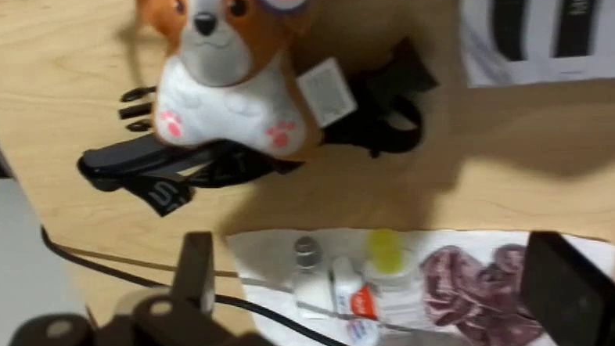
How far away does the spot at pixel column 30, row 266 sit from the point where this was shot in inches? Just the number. 46.8
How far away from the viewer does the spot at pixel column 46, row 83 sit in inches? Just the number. 15.5
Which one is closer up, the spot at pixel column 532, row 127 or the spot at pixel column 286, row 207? spot at pixel column 532, row 127
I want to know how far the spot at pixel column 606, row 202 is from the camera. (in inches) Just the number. 15.1
